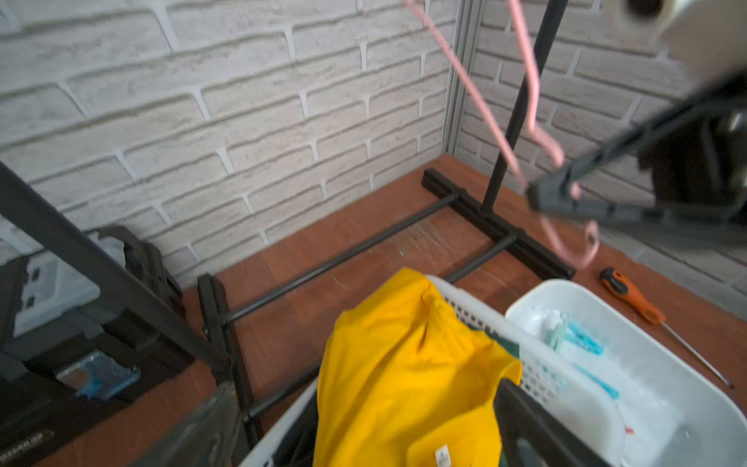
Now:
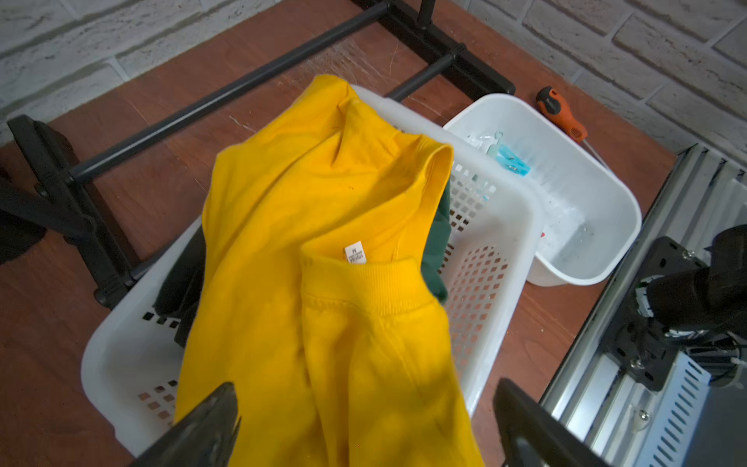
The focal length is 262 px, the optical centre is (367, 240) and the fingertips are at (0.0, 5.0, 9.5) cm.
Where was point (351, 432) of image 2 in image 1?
out of view
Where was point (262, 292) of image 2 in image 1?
out of view
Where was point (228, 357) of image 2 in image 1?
out of view
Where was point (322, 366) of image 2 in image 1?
out of view
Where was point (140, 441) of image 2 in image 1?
out of view
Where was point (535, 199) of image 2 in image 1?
[610, 404]
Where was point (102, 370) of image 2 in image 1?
out of view
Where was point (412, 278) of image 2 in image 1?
out of view
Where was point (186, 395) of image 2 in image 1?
out of view
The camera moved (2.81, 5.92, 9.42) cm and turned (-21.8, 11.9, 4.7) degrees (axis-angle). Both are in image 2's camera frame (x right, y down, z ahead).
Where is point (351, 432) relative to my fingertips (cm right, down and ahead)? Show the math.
Same point in image 1: out of view, so can't triangulate
Depth by eye ≈ 11.4 cm
Right of the camera ≈ -0.7 cm
Down from the camera ≈ 7.8 cm
From the fingertips = (right, down, depth) − fingertips = (-0.7, 7.8, 11.4) − (0.0, 5.0, 9.5) = (-0.7, 2.8, 1.9) cm
Between the fingers? no
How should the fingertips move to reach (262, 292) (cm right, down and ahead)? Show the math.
Same point in image 1: out of view, so can't triangulate
Depth by eye ≈ 16.5 cm
Right of the camera ≈ -6.6 cm
Down from the camera ≈ 3.0 cm
From the fingertips = (right, down, depth) − fingertips = (-6.6, 3.0, 16.5) − (0.0, 5.0, 9.5) = (-6.6, -2.0, 7.0) cm
Between the fingers? no
